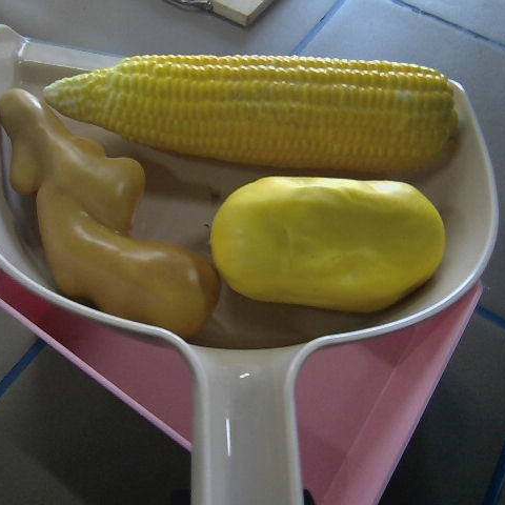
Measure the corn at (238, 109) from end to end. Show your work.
True span ≈ 18.0 cm
Edges: (48, 103), (457, 118)
Span in pixels = √((457 - 48)² + (118 - 103)²) = 409 px
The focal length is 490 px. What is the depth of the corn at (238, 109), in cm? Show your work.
Distance = focal length × true span / span in pixels = 490 × 18.0 / 409 = 21.6 cm
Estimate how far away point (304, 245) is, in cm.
18.3
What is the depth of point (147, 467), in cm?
41.0
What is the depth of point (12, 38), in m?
0.230
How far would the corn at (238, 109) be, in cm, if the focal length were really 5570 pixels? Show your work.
Distance = focal length × true span / span in pixels = 5570 × 18.0 / 409 = 245.1 cm
